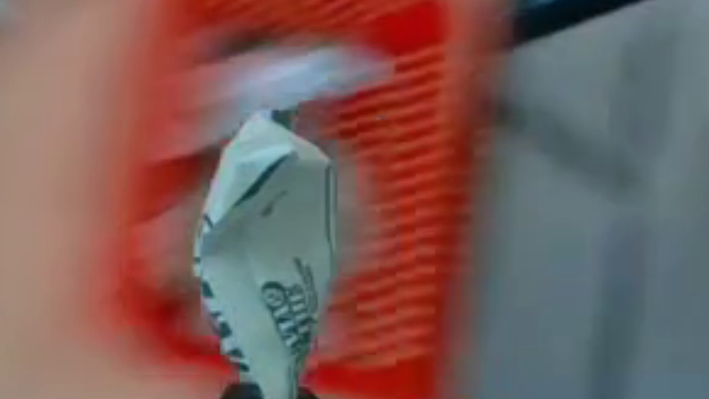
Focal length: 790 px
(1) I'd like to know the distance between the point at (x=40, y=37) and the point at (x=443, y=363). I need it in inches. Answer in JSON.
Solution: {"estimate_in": 6.6}
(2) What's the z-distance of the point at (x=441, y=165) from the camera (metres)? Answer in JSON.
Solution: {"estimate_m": 0.290}
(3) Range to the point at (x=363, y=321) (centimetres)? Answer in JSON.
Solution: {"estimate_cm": 28.7}
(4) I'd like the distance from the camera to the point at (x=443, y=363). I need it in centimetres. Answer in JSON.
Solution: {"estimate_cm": 26.5}
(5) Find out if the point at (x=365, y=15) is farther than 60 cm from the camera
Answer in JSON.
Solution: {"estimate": false}
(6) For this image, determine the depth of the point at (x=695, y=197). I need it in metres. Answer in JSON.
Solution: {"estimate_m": 2.544}
